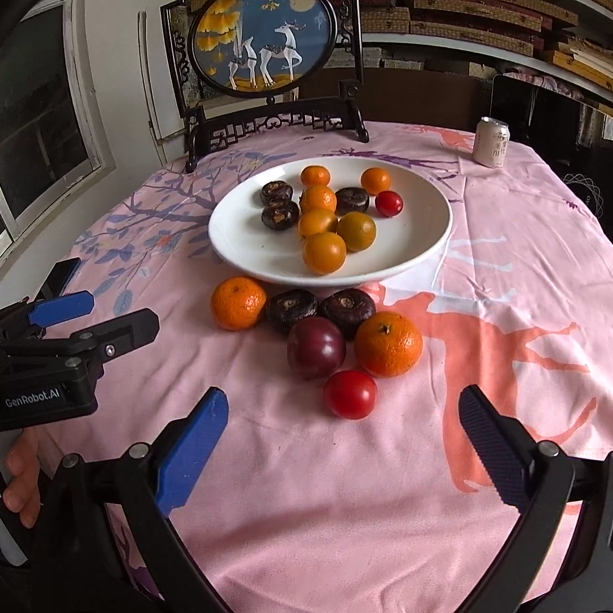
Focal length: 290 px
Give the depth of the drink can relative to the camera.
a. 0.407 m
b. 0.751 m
a.

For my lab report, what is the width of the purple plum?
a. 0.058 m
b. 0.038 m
b.

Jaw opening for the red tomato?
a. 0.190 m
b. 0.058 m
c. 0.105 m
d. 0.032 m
d.

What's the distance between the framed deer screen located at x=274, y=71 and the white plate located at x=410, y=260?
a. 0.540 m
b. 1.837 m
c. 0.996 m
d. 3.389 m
a.

